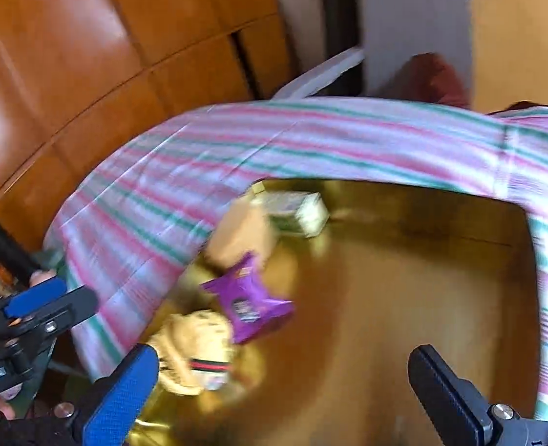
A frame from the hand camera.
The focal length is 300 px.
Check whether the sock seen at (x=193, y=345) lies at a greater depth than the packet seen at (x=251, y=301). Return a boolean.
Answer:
False
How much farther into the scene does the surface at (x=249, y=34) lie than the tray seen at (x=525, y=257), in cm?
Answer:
91.9 cm
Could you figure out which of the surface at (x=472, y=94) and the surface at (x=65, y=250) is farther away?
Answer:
The surface at (x=472, y=94)
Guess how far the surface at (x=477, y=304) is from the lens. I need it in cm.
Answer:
19.5 cm
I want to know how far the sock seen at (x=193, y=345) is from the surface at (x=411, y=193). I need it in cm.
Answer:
21.9 cm
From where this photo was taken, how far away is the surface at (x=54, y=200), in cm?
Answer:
72.1 cm
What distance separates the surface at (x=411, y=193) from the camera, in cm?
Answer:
24.7 cm
